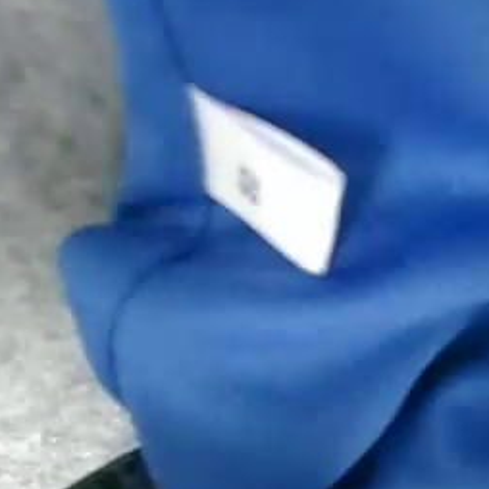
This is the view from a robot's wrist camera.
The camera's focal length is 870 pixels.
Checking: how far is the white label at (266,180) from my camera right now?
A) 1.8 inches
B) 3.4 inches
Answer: B
